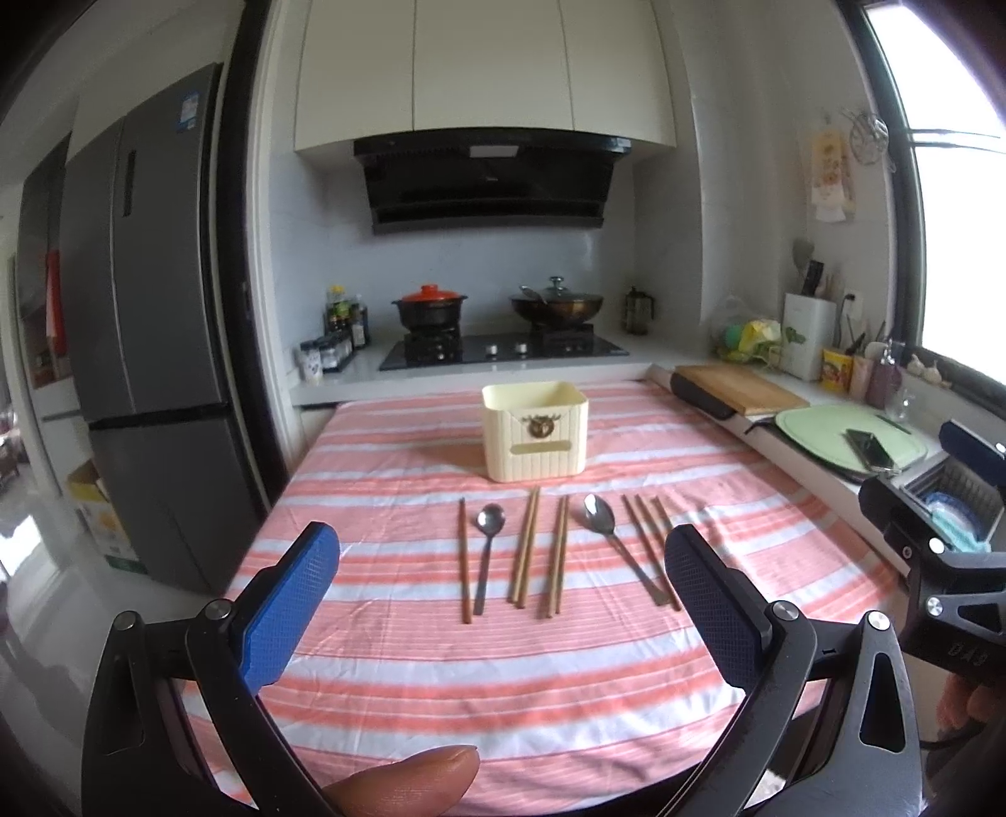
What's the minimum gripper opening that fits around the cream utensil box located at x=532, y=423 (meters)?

0.158 m

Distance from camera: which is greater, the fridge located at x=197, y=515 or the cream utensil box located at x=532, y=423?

the fridge

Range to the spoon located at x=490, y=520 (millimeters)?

504 mm

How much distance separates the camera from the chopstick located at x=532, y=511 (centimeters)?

52.9 cm

